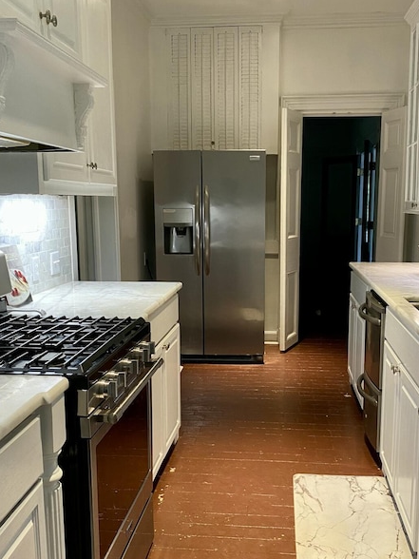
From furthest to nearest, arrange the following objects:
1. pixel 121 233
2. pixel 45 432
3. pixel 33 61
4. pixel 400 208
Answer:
pixel 400 208, pixel 121 233, pixel 33 61, pixel 45 432

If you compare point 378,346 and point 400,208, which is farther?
point 400,208

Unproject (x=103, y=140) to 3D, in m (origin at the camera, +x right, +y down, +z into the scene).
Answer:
(-0.52, -0.69, 3.07)

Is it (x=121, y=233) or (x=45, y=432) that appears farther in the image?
(x=121, y=233)

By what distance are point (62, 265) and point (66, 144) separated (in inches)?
44.7

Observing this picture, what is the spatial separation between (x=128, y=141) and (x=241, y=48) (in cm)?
148

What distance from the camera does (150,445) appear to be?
95.1 inches

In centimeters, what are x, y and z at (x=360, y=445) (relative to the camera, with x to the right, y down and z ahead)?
(86, 95, 341)

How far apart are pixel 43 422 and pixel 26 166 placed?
43.5 inches

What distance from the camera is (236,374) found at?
16.0ft

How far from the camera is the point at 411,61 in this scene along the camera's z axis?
3.93 metres

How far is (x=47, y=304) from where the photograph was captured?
8.89 ft

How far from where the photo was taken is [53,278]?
124 inches

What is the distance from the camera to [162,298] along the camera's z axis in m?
2.86

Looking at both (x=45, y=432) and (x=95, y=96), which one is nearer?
(x=45, y=432)

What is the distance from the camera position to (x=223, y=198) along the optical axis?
5063mm

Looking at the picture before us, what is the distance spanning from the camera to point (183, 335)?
17.1ft

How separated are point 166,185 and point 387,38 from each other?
7.69 ft

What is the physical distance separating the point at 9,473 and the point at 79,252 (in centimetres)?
289

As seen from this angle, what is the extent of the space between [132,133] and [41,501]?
3.86 m

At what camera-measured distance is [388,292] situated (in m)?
2.99

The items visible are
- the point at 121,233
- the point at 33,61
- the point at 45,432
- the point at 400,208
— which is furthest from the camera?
the point at 400,208

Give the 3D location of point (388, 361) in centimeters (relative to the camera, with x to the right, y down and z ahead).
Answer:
(84, 39, 282)
